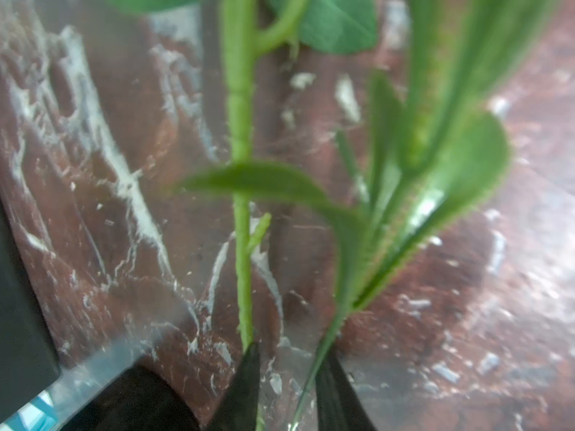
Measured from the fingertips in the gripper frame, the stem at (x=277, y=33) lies 0.1in left, 3.9in up and 0.7in forward.
